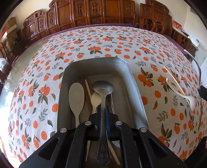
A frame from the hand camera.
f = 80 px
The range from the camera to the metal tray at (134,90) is 12.4 centimeters.
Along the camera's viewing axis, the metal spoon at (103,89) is 14.9 centimeters out.
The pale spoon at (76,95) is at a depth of 14.9 centimeters.
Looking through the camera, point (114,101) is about 15.9 centimeters away.
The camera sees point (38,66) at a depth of 24.1 centimeters.
